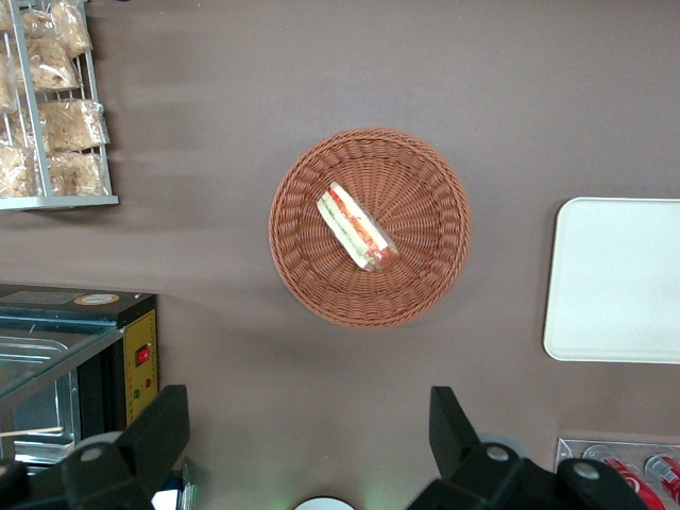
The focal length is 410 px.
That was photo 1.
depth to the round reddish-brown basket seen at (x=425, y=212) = 63.2cm.
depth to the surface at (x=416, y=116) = 62.2cm.
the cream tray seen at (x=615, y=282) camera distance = 65.2cm.
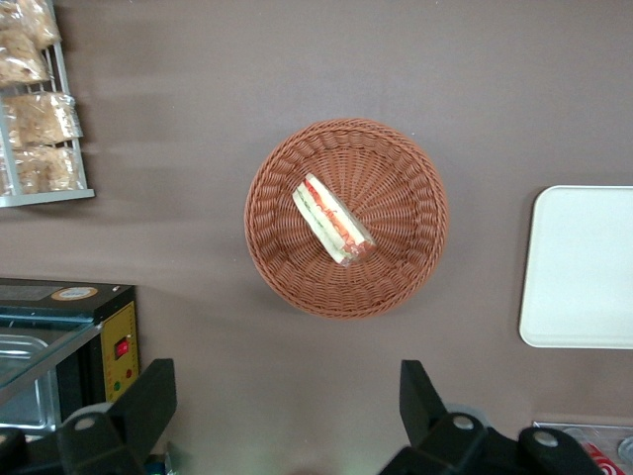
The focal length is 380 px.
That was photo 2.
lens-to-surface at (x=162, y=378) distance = 13.6cm.
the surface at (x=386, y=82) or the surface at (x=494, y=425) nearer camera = The surface at (x=386, y=82).
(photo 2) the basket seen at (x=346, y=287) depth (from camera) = 61.4cm.
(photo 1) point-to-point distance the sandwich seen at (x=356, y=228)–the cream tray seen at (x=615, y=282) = 43.5cm.
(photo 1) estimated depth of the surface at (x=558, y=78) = 60.5cm.
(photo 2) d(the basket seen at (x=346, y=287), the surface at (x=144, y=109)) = 41.7cm.
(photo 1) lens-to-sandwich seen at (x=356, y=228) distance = 55.1cm.
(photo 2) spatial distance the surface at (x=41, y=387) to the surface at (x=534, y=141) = 82.9cm.
